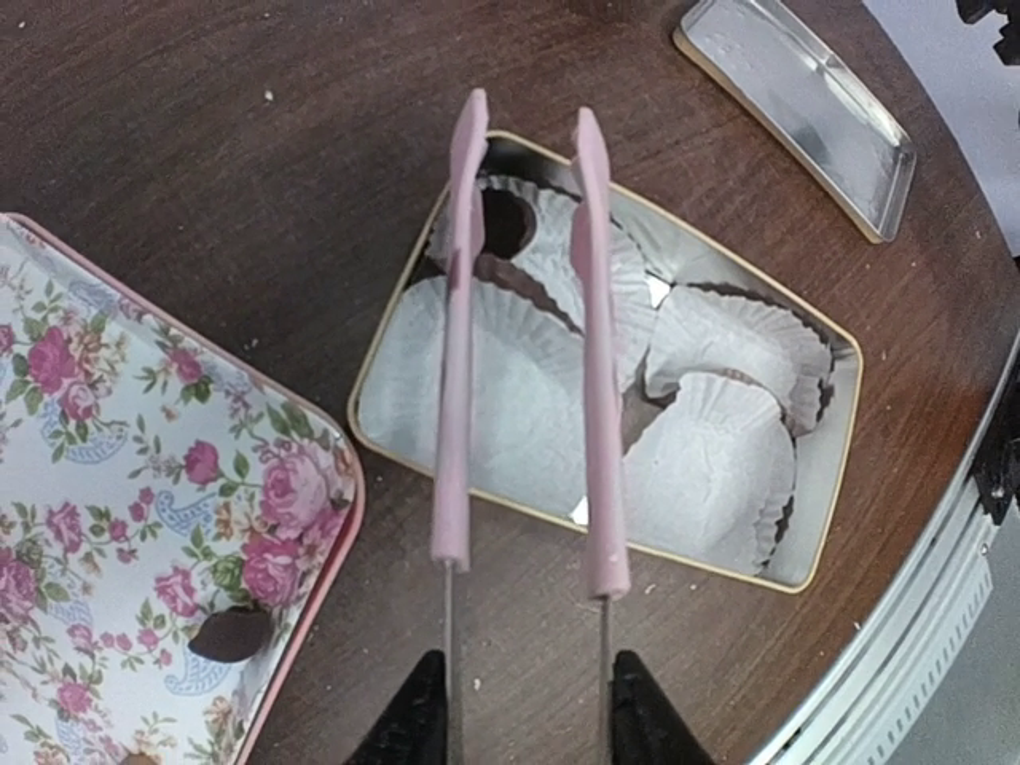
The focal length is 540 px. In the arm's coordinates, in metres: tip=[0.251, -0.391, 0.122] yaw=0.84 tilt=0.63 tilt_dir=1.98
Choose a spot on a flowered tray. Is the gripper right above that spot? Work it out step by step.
Flowered tray: at (176, 493)
Where the gripper would land: (445, 572)
Error right in the picture ≈ -0.103 m
Error up in the picture ≈ 0.027 m
Picture right, in the arm's axes = (cos(yaw), sin(yaw)) = (cos(0.84), sin(0.84)) = (0.667, 0.745)
Picture up, in the arm's axes = (-sin(yaw), cos(yaw)) = (-0.745, 0.667)
Move = error right × picture right + error up × picture up = -0.103 × (0.667, 0.745) + 0.027 × (-0.745, 0.667) = (-0.089, -0.059) m
New position = tip + move = (0.251, -0.391) + (-0.089, -0.059) = (0.162, -0.450) m
Distance to move = √((-0.089)² + (-0.059)²) = 0.107 m
Lined up (within 0.02 m)? 0.107 ≥ 0.02, so no
